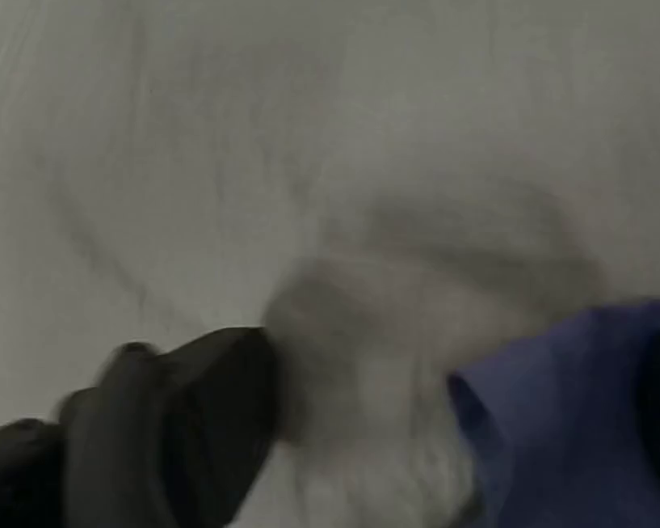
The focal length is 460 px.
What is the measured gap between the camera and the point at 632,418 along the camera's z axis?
9.2cm

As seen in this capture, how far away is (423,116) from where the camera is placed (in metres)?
0.10

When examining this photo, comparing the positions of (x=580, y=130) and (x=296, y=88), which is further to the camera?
(x=296, y=88)

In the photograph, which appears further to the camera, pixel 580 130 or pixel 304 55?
pixel 304 55

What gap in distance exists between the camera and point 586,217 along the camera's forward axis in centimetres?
9.2

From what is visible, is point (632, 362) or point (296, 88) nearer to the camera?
point (632, 362)

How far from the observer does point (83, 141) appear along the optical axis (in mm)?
134

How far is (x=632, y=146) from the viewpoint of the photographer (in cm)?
8.9

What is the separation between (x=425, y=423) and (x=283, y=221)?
0.06 metres

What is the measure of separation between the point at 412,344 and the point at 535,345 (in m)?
0.03

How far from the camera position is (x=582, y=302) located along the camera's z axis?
0.09 metres

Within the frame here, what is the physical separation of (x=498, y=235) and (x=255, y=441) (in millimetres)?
72

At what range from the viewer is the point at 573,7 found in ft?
0.31

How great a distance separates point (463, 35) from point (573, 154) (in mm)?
43

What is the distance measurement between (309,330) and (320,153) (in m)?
0.04

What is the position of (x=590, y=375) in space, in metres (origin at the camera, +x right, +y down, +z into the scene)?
(0.057, 0.029, 0.094)

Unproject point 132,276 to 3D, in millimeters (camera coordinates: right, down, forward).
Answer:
(-54, 6, 123)

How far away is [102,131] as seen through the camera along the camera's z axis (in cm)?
13.2

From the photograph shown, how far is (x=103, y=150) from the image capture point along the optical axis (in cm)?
13.1

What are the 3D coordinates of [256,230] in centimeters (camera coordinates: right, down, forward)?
(-1.8, -0.8, 11.3)

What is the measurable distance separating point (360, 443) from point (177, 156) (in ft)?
0.28
